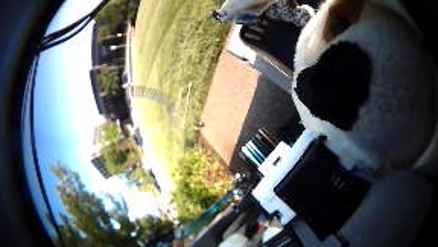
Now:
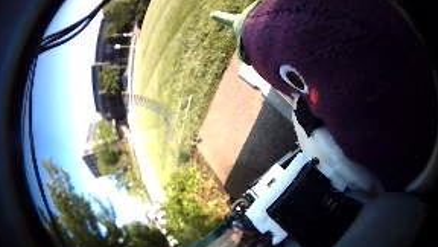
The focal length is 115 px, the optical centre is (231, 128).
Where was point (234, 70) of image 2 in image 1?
[230, 51]
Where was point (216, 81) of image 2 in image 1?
[213, 65]
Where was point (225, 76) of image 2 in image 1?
[221, 59]
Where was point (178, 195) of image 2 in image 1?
[185, 179]
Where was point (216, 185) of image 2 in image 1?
[221, 167]
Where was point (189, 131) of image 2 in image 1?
[191, 117]
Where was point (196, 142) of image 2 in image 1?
[200, 127]
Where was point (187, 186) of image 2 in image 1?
[194, 170]
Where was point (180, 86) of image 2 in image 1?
[179, 75]
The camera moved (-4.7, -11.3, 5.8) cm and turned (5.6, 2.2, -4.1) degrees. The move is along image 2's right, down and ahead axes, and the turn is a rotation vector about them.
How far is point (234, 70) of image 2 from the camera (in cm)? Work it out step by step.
In image 1: (230, 51)
Lens distortion: too large to triangulate
Depth ≈ 118.6 cm
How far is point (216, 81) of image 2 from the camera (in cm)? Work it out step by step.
In image 1: (213, 65)
Lens distortion: too large to triangulate
Depth ≈ 139.5 cm
